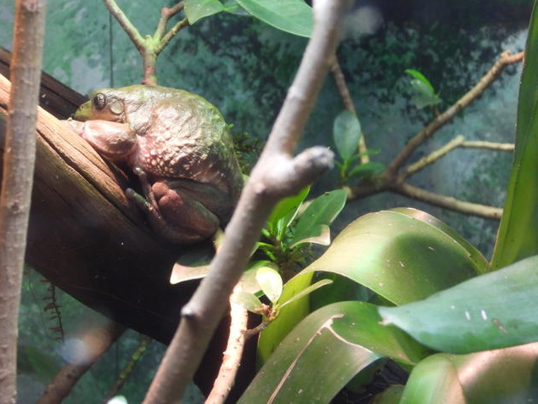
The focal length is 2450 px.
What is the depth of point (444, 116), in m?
1.692
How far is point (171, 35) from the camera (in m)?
1.557
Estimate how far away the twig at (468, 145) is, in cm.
168.0
